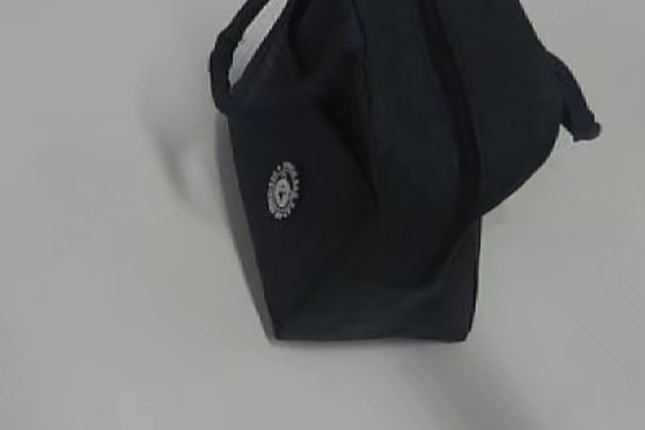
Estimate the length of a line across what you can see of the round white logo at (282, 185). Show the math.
Actual size ≈ 3.1 cm
Edges: (282, 163), (282, 219)
Size in pixels = 219 - 163 = 56 px
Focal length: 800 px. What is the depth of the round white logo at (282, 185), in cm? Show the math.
Distance = focal length * actual size / size in pixels = 800 * 3.1 / 56 = 44.3 cm
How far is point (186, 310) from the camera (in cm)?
45.5
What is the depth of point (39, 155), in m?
0.526
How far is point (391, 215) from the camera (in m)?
0.381
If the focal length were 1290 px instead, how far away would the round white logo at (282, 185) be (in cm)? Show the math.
Distance = focal length * actual size / size in pixels = 1290 * 3.1 / 56 = 71.4 cm
